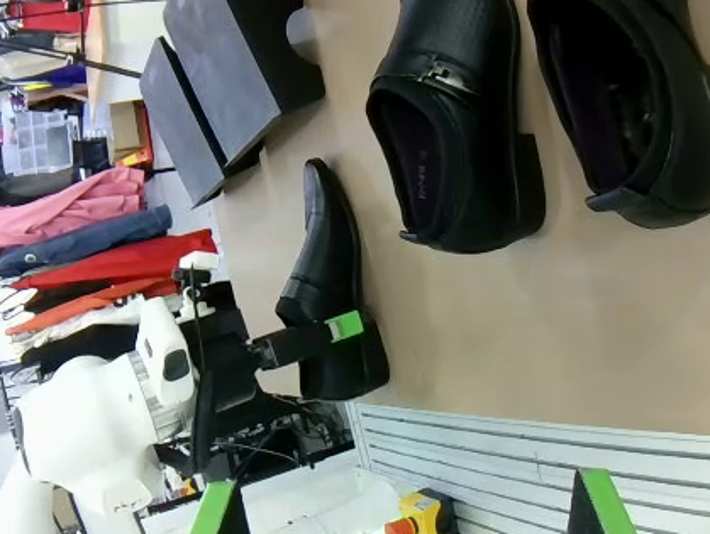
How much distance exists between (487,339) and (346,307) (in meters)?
0.198

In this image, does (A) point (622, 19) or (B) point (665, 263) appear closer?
(A) point (622, 19)

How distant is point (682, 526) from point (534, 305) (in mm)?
287

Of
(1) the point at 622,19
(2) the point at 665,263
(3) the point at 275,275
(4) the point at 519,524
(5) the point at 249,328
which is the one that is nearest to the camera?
(1) the point at 622,19

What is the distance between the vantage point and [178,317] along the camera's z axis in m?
0.555

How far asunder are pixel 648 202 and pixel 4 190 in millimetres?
2233

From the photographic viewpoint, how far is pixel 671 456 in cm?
50.6

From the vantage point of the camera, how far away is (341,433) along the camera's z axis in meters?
3.220

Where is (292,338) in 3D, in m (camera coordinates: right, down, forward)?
(-0.062, 0.069, 0.599)

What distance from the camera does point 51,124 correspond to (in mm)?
6206

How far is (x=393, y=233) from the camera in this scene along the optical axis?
61.7 cm

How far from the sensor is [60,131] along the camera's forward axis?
6.267 meters

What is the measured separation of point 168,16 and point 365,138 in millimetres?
380

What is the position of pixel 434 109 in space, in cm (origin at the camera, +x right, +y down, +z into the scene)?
(5.0, -10.2, 38.6)

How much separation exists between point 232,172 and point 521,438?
0.553 metres

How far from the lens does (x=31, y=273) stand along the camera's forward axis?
73.62 inches

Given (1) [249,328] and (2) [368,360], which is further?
(1) [249,328]

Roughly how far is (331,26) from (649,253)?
1.445 feet

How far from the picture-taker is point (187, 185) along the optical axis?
1015mm

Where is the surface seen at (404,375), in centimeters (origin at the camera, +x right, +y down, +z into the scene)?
(5.2, 11.6, 65.4)

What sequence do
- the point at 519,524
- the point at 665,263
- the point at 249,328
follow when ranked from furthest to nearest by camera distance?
the point at 249,328, the point at 519,524, the point at 665,263

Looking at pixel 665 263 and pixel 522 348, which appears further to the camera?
pixel 522 348

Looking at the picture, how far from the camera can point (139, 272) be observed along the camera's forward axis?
2.020 metres
